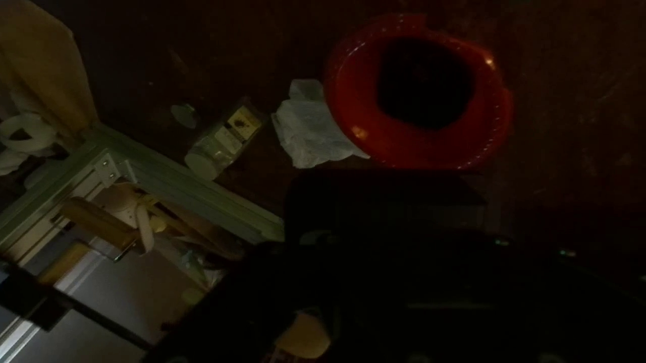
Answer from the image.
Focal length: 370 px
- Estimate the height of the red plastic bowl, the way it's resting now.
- Its top is 5.6 cm up.
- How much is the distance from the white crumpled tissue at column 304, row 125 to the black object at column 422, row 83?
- 14.9 cm or so.
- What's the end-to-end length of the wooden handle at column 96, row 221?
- It's 12.4 cm long.
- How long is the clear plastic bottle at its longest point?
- 10.1 cm end to end.
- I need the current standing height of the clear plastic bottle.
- Its top is 10.2 cm up.
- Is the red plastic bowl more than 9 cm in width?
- yep
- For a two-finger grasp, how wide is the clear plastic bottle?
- roughly 4.1 cm
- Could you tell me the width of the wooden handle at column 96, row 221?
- I'd put it at 3.8 cm.
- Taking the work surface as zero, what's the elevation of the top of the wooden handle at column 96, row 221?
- Its top is 16.1 cm up.
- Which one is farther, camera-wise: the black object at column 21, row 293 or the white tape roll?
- I think the white tape roll.
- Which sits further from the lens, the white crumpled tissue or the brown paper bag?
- The farther one is the brown paper bag.
